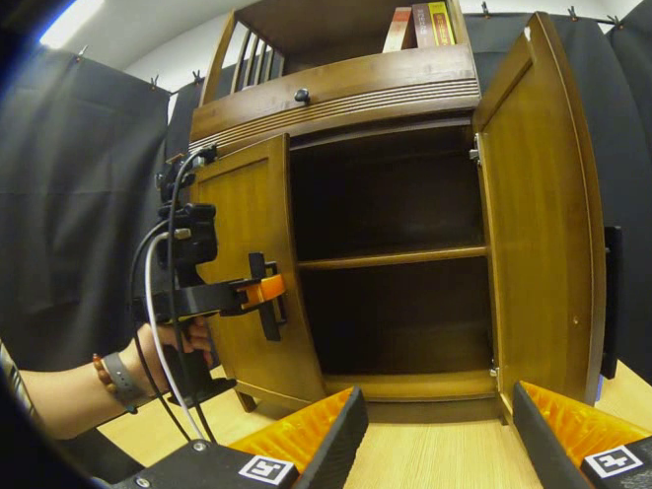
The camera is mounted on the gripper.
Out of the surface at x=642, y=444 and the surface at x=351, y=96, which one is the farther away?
the surface at x=351, y=96

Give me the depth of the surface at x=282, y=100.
~58.1 cm

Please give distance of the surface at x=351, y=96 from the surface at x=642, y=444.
~61.9 cm

